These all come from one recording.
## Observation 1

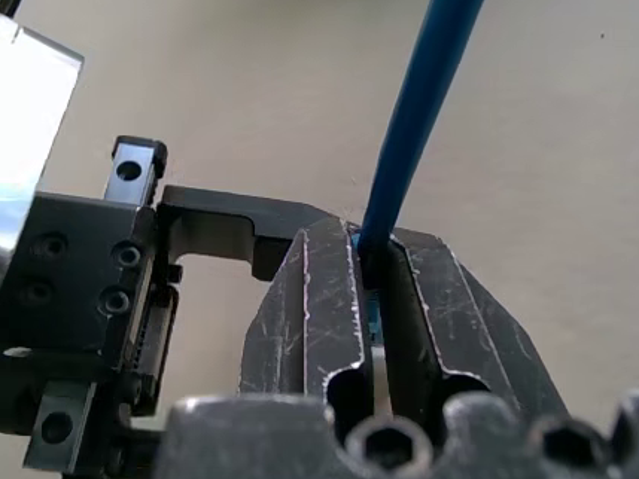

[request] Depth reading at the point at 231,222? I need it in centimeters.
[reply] Around 14.1 centimeters.
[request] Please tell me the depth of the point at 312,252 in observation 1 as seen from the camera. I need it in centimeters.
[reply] I'd estimate 8.8 centimeters.
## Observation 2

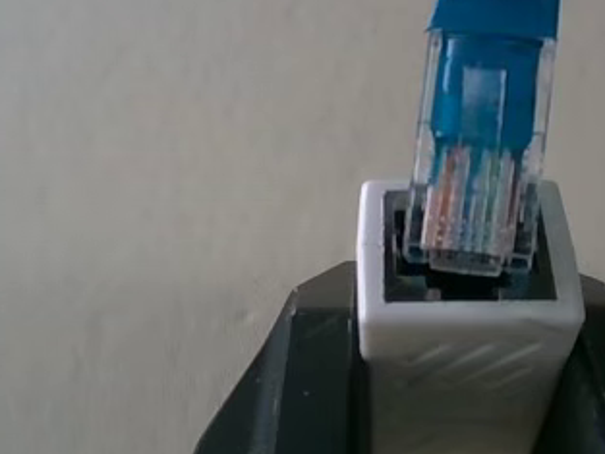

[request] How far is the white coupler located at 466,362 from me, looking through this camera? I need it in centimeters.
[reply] I'd say 7.1 centimeters.
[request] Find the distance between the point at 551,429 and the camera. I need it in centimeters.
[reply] It's roughly 7.5 centimeters from the lens.
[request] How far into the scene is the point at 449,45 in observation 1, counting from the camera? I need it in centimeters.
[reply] The camera is 6.5 centimeters from the point at 449,45 in observation 1.
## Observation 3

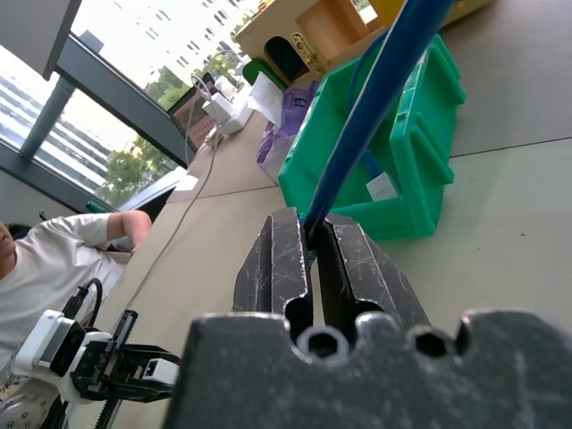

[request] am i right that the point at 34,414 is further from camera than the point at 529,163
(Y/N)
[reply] Y
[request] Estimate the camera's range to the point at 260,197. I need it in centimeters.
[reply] Its depth is about 48.7 centimeters.
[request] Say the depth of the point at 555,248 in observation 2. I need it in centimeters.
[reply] About 7.2 centimeters from the camera.
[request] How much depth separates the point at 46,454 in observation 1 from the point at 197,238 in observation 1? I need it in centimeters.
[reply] I'd say 3.8 centimeters.
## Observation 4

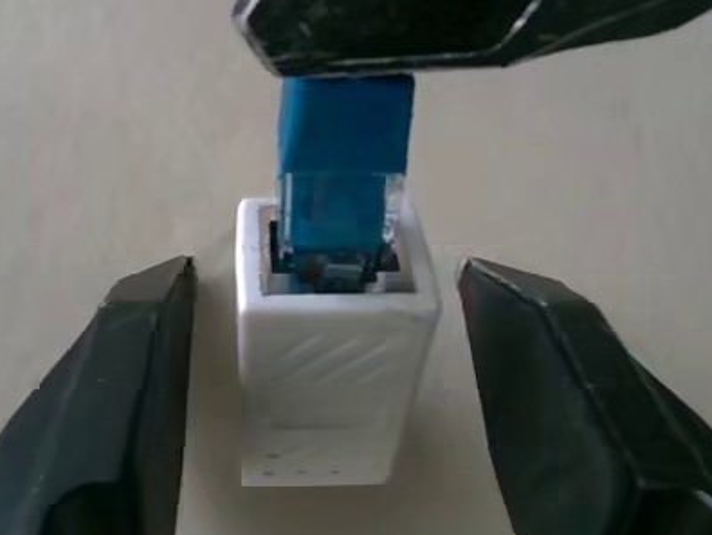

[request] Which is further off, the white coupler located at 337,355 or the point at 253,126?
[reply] The point at 253,126, I'd say.
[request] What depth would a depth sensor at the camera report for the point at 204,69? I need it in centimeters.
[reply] Maybe 11.3 centimeters.
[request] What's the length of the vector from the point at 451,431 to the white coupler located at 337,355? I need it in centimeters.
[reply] Close to 2.1 centimeters.
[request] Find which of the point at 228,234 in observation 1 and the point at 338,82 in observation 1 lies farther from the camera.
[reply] The point at 338,82 in observation 1 is more distant.
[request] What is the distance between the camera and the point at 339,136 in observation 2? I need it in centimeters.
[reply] Depth: 11.8 centimeters.
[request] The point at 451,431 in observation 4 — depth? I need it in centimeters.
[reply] Looks like 9.7 centimeters.
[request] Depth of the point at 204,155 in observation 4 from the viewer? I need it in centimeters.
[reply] That's 10.8 centimeters.
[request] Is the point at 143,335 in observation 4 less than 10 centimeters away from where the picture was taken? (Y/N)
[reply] Y
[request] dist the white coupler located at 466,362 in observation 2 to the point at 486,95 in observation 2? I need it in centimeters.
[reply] roughly 2.5 centimeters
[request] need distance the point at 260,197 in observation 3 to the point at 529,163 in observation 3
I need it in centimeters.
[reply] Around 32.3 centimeters.
